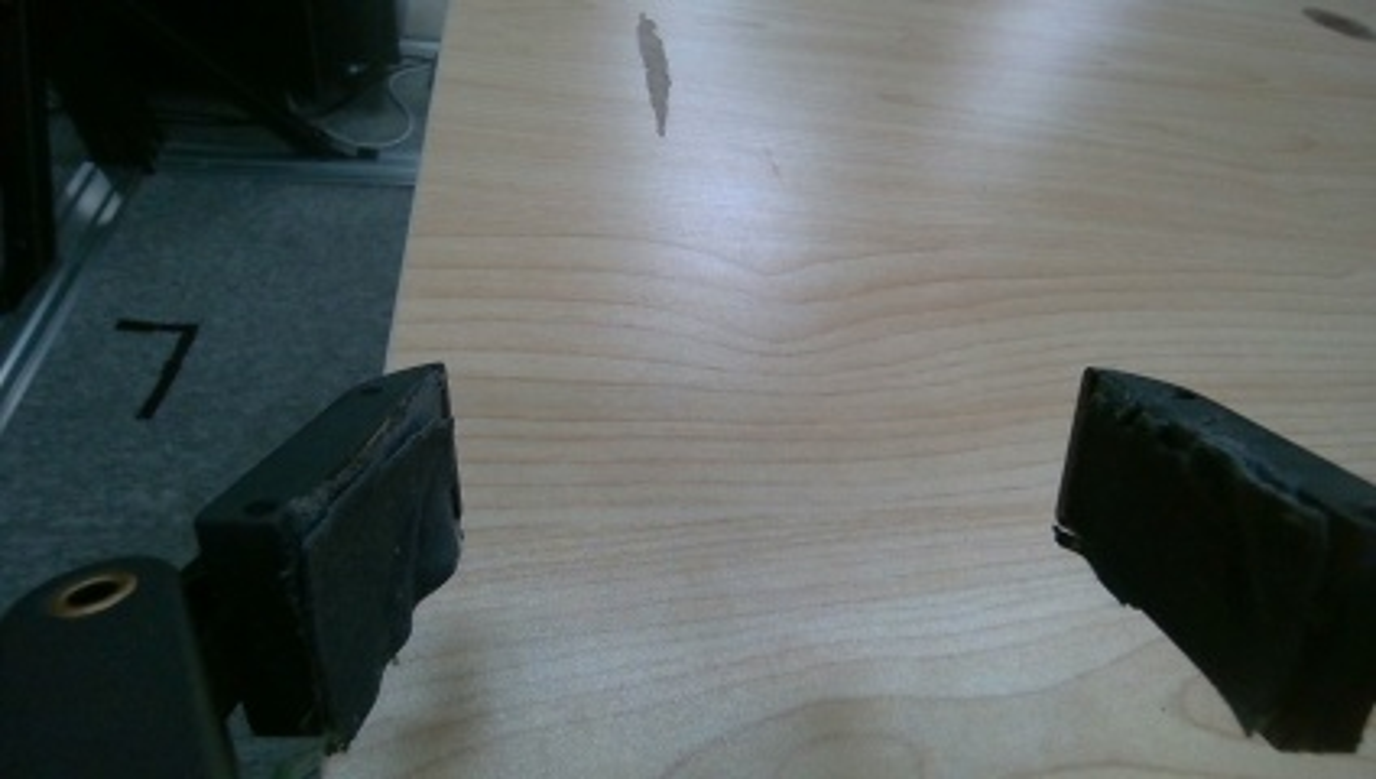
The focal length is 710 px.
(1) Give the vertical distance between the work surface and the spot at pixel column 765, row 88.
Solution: roughly 0 mm
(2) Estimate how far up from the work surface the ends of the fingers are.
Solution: roughly 30 mm
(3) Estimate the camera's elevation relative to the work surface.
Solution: roughly 118 mm
